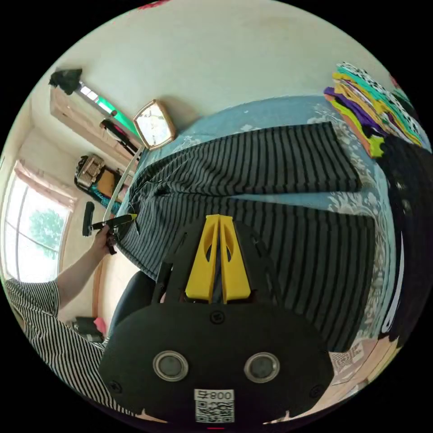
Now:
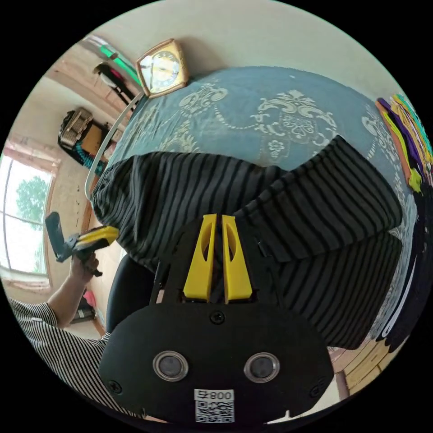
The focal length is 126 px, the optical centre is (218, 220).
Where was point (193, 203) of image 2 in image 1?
[172, 226]
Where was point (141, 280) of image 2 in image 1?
[140, 288]
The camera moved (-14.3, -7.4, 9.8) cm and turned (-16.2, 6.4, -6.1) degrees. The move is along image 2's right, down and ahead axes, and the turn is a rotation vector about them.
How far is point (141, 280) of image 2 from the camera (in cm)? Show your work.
Match in image 1: (140, 288)
Lens distortion: too large to triangulate
Depth ~ 34.2 cm
